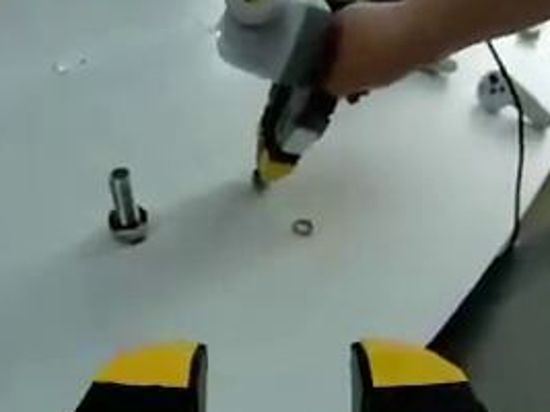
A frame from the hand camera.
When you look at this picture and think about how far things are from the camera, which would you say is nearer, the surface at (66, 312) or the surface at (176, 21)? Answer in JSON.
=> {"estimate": "surface at (66, 312)"}
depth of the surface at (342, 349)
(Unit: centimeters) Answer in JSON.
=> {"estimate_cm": 31.0}
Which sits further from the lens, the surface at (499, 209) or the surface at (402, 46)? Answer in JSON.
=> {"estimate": "surface at (499, 209)"}
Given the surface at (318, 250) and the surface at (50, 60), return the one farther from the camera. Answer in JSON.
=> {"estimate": "surface at (50, 60)"}
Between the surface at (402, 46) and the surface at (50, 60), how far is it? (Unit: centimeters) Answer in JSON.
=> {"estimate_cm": 54.8}
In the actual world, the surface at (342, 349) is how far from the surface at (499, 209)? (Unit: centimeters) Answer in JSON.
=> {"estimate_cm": 25.4}
